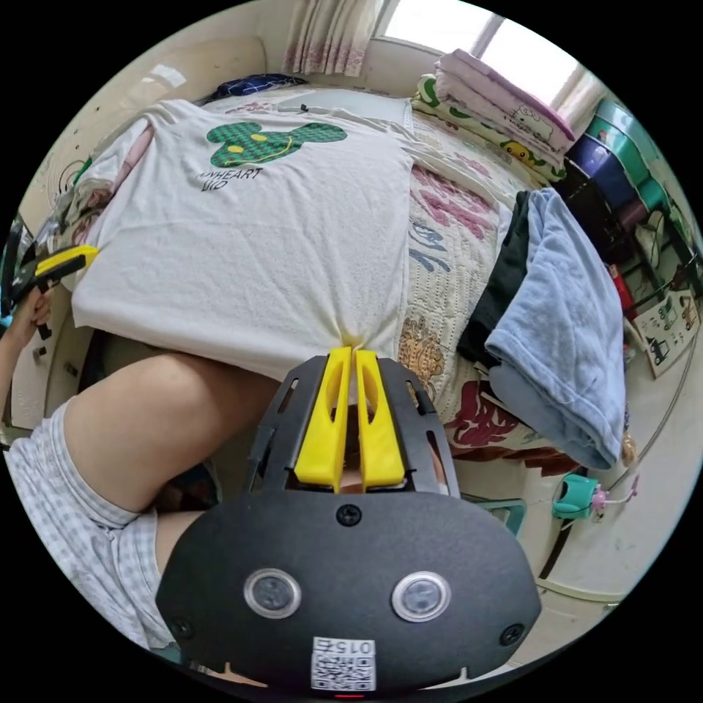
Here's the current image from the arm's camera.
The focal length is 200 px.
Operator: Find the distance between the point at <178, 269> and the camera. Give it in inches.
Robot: approximately 8.8 inches
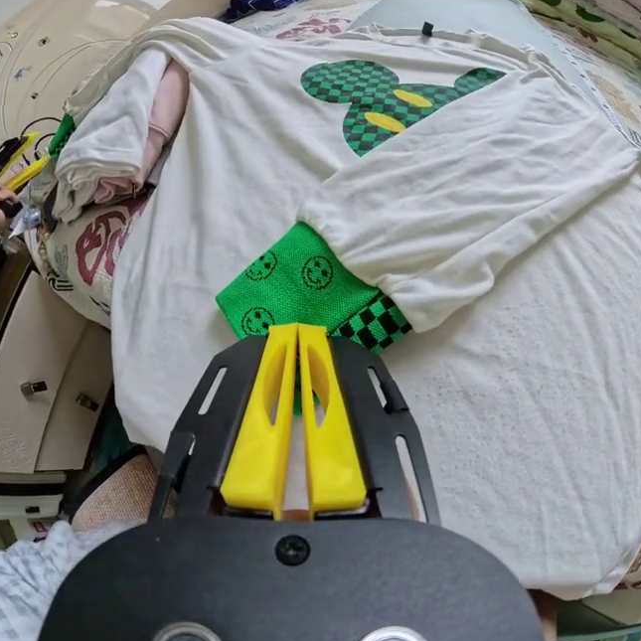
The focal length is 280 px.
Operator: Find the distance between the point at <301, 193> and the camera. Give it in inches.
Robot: approximately 12.2 inches
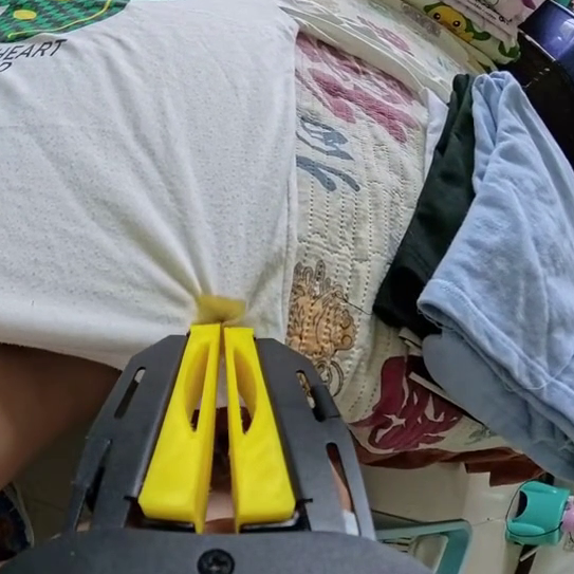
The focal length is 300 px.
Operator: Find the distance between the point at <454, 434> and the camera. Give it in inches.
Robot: approximately 14.8 inches
